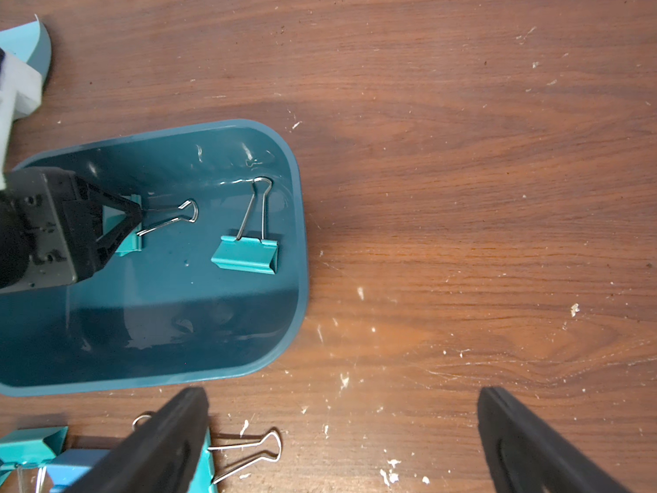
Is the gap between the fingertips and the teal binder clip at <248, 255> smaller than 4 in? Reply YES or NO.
NO

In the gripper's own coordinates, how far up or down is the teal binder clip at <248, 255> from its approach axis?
1.5 in down

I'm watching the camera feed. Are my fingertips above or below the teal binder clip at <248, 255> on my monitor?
below

